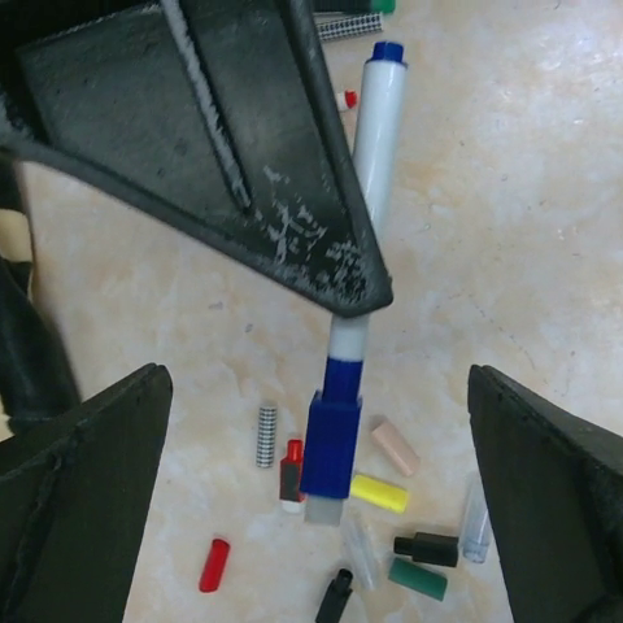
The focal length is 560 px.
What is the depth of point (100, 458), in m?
0.102
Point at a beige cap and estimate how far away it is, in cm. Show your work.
Location: (387, 435)
Opposite edges: (376, 425), (416, 470)
Apparent span = sqrt((416 - 376)^2 + (470 - 425)^2) = 60 px
Physical span: about 3.1 cm
Depth = focal length * physical span / apparent span = 560 * 3.1 / 60 = 28.9 cm
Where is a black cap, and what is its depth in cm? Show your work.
Location: (432, 548)
Opposite edges: (395, 543), (456, 552)
Apparent span = sqrt((456 - 395)^2 + (552 - 543)^2) = 62 px
Physical span: about 3.2 cm
Depth = focal length * physical span / apparent span = 560 * 3.2 / 62 = 28.9 cm
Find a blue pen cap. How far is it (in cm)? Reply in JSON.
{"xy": [387, 48], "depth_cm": 11.5}
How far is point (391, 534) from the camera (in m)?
0.309
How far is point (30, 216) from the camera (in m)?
0.394
